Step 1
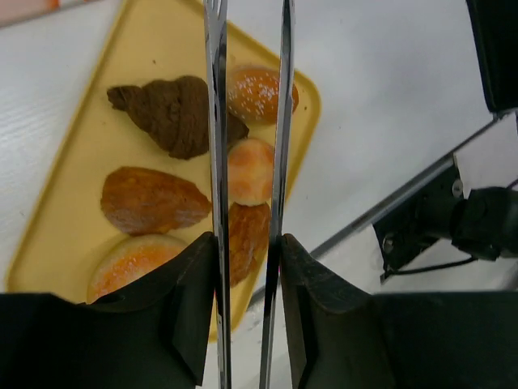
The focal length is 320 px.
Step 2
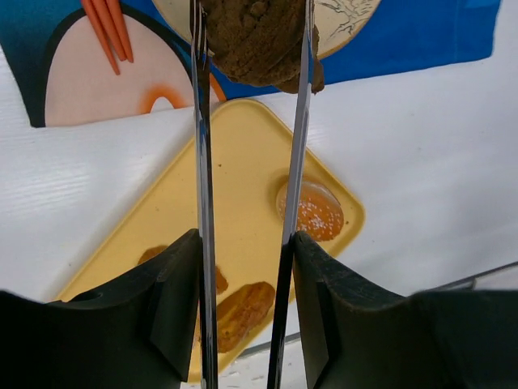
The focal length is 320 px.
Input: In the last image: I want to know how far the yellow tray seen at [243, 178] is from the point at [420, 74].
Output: approx 0.207 m
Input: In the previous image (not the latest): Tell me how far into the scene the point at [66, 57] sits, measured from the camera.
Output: Looks like 0.249 m.
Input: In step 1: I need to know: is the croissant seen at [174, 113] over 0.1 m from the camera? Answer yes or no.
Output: Yes
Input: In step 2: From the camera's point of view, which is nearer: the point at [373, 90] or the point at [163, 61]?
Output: The point at [163, 61] is the nearer one.
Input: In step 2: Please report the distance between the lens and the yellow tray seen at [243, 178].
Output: Its depth is about 0.306 m.
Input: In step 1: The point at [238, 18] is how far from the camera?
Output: 0.312 m or so.
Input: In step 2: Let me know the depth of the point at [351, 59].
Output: Approximately 0.280 m.
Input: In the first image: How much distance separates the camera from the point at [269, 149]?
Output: It's roughly 0.314 m from the lens.
